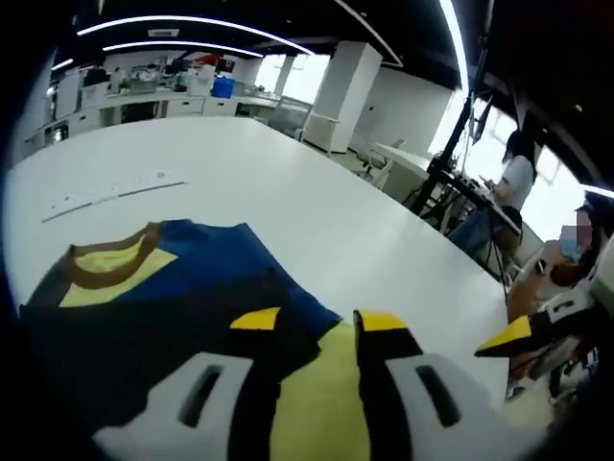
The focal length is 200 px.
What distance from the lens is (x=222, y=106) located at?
1.750 meters

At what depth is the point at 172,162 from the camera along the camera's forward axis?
306 millimetres

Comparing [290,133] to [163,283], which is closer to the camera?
[163,283]

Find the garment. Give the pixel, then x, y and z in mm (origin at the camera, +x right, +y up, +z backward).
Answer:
(182, 308), at (-105, -65, -124)

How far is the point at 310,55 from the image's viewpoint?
443.3 cm

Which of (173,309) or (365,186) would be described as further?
(365,186)

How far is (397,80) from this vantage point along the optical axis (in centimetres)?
372.2

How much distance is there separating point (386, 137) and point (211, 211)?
196.21 inches

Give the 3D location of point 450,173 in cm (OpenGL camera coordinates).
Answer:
(39.0, 15.4, -47.9)

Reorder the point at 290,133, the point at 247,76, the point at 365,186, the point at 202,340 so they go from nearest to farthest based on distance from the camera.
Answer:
the point at 202,340 → the point at 365,186 → the point at 290,133 → the point at 247,76

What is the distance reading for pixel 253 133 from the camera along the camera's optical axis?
61.8 centimetres

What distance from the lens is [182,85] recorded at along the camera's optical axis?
3315mm

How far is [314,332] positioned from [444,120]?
4.999 meters

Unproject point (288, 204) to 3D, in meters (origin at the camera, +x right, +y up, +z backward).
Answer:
(-0.043, 0.035, -0.313)

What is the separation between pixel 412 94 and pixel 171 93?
4.786m

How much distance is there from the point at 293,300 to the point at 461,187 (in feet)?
1.812

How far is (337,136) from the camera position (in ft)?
13.370

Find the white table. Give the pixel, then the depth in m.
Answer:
[289,182], 0.376 m

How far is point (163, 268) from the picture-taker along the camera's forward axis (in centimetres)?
14.3
